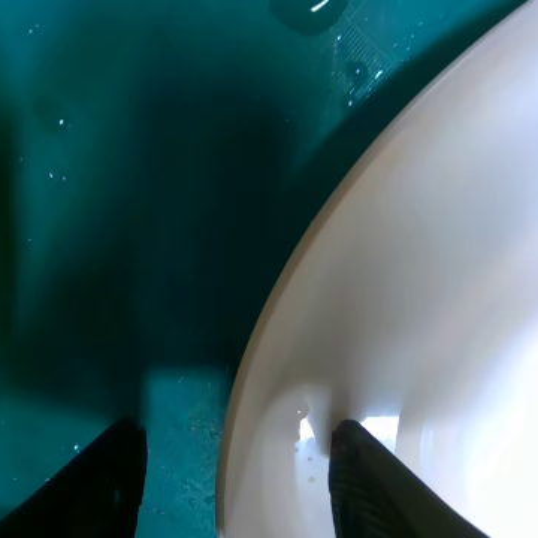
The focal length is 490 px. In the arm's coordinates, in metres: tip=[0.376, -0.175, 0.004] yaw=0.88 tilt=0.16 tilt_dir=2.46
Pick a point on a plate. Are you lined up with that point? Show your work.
Plate: pixel (486, 322)
Where the gripper would land: (233, 427)
Offset right in the picture ≈ 0.050 m
Offset up in the picture ≈ 0.022 m
Picture right, in the arm's axes = (cos(yaw), sin(yaw)) = (cos(0.88), sin(0.88)) = (0.637, 0.771)
Picture up, in the arm's axes = (-sin(yaw), cos(yaw)) = (-0.771, 0.637)
Move = offset right × picture right + offset up × picture up = 0.050 × (0.637, 0.771) + 0.022 × (-0.771, 0.637) = (0.015, 0.053) m
New position = tip + move = (0.376, -0.175) + (0.015, 0.053) = (0.391, -0.122) m
Length of the move = √(0.015² + 0.053²) = 0.055 m
Lined up (within 0.02 m)? 0.055 ≥ 0.02, so no
